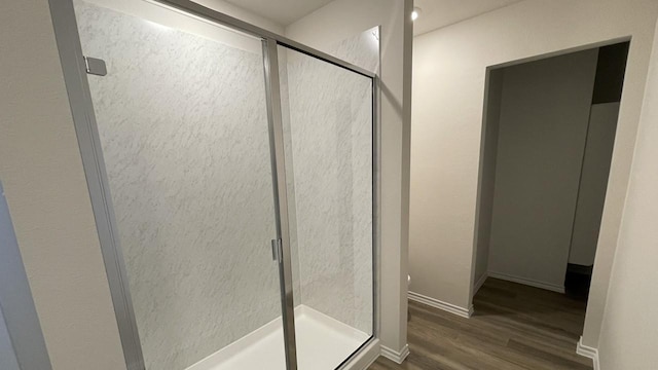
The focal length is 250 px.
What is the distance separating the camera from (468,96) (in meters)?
2.08

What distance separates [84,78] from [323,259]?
193cm

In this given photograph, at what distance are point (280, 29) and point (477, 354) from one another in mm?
3029

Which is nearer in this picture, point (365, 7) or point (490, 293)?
point (365, 7)

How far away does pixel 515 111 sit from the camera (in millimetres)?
2697

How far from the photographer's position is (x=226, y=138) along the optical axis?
1.91m

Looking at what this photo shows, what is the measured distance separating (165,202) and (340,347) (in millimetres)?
1671

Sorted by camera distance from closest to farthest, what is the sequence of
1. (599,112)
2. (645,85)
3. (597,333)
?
1. (645,85)
2. (597,333)
3. (599,112)

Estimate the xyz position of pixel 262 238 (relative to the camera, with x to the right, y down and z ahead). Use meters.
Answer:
(-0.57, 0.46, 2.14)

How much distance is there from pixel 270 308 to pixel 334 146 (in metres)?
1.52

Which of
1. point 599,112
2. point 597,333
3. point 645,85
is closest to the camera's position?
point 645,85

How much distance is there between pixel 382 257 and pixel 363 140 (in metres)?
0.86

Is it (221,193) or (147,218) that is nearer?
(147,218)

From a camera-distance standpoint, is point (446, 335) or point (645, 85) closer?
point (645, 85)

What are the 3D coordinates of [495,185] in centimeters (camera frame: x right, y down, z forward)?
(192, 1, 290)

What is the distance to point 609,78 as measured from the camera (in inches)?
98.6

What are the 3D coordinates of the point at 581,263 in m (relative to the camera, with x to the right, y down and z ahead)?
(2.74, 0.85, 2.72)

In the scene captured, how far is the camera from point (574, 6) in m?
1.64

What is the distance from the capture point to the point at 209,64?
180 cm

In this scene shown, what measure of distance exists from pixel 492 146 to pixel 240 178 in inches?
102

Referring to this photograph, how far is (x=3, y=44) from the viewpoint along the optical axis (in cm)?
53

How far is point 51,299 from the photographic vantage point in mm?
597

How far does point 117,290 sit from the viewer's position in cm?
74
